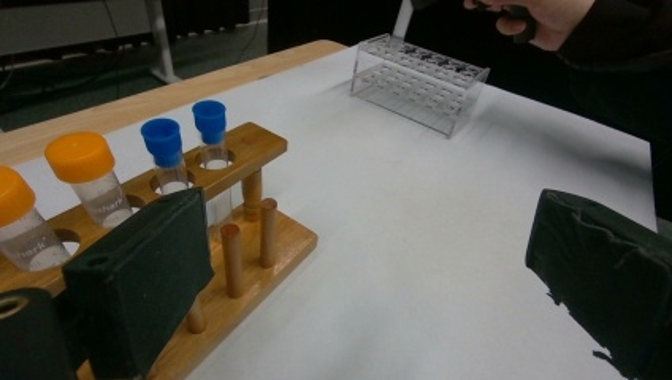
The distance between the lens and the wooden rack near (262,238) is 0.217m.
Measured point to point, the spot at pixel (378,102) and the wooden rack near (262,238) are 0.317m apart.
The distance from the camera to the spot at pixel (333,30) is 1.418m.
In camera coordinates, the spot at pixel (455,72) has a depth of 0.423m.
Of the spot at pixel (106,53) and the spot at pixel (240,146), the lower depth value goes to the spot at pixel (240,146).
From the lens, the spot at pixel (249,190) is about 0.242m away.
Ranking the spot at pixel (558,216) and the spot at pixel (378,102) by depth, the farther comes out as the spot at pixel (378,102).
